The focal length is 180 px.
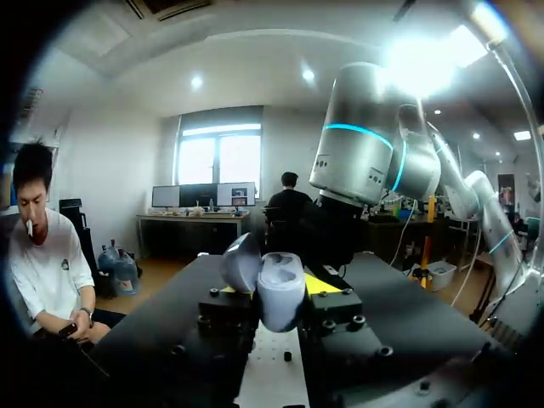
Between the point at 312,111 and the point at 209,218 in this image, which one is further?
the point at 312,111

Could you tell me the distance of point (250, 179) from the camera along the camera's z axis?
2.880 meters

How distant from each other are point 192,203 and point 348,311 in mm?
2734

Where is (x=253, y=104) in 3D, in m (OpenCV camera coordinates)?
(-0.442, -1.737, 2.644)

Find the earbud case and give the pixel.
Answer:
(276, 289)

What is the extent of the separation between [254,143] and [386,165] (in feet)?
9.533

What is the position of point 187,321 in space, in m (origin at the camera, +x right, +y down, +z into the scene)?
(-0.173, 0.214, 0.252)

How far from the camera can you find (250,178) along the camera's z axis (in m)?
2.880

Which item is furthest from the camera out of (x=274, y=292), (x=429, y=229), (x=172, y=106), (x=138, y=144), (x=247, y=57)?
(x=172, y=106)

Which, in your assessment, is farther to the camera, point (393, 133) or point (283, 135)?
point (283, 135)

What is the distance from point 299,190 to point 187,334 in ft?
8.934

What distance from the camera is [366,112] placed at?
161 mm

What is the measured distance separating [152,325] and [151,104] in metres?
3.234

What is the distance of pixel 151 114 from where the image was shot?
7.172ft

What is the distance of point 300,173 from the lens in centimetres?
283.7

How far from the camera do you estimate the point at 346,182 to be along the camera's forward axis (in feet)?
0.579

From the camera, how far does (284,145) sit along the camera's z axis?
110.44 inches

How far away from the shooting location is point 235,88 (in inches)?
84.48
